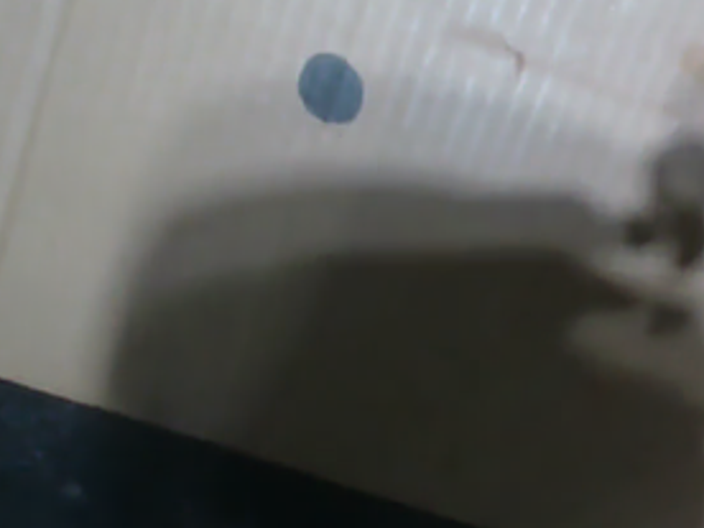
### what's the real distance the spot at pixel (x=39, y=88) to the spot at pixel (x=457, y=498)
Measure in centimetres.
19.9 cm

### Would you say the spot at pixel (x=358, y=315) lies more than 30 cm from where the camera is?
Yes

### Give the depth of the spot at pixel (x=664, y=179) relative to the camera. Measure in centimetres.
39.1 cm

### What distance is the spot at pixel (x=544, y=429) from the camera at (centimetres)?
41.1 cm

